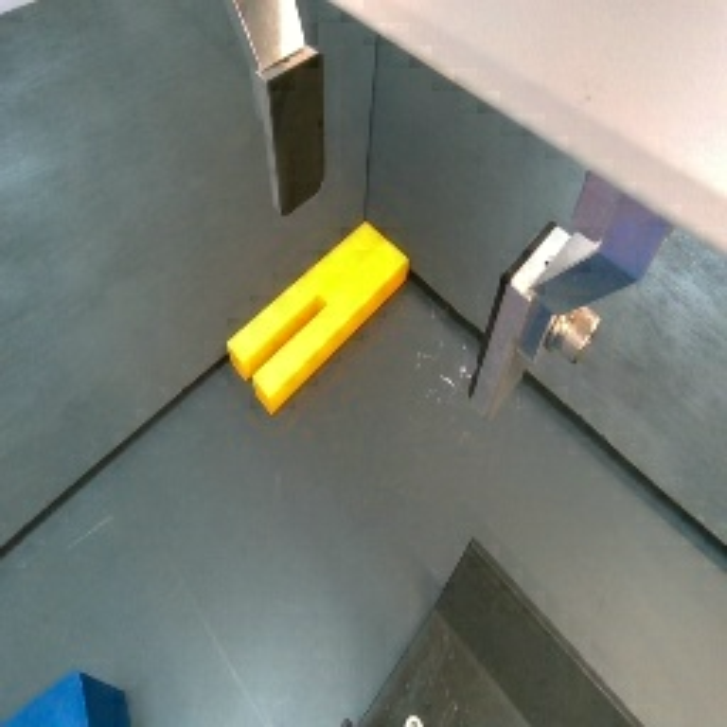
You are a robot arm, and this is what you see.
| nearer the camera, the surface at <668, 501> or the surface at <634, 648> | The surface at <634, 648>. |
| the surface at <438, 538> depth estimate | 28.8 centimeters. |
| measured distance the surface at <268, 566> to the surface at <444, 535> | 11.4 centimeters. |
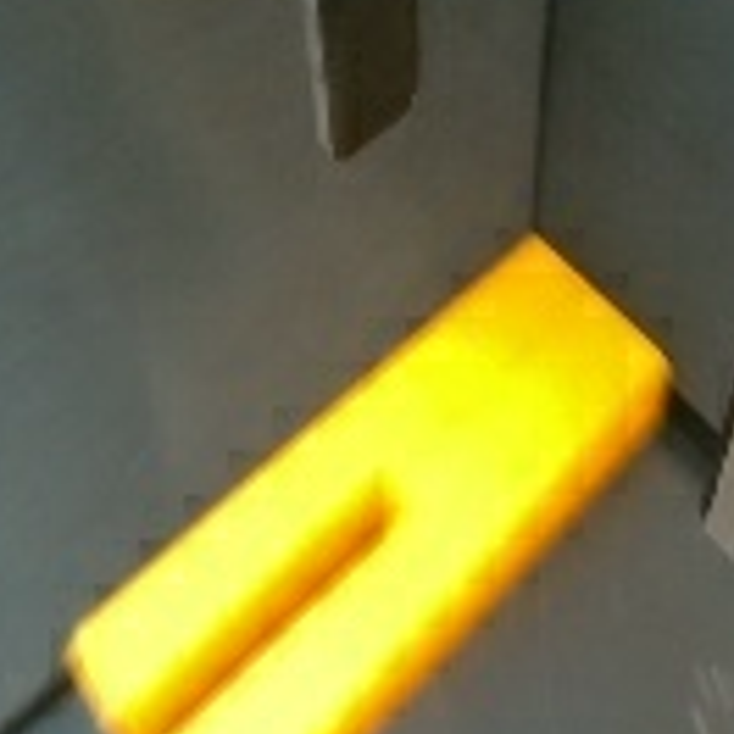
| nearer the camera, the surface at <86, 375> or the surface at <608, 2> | The surface at <86, 375>. |
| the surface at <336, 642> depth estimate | 19.9 centimeters. |
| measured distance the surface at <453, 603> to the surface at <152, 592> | 7.1 centimeters. |
